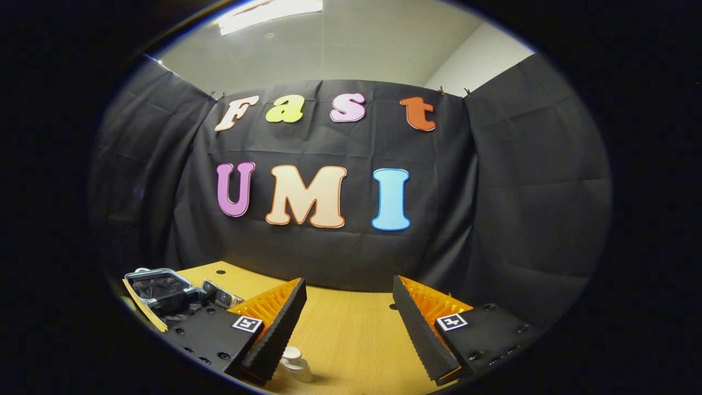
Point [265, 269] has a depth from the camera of 79 cm.
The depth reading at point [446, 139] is 83 cm.
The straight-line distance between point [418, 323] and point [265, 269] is 93 cm.
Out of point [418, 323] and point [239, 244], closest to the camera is point [418, 323].
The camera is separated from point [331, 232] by 80 cm.
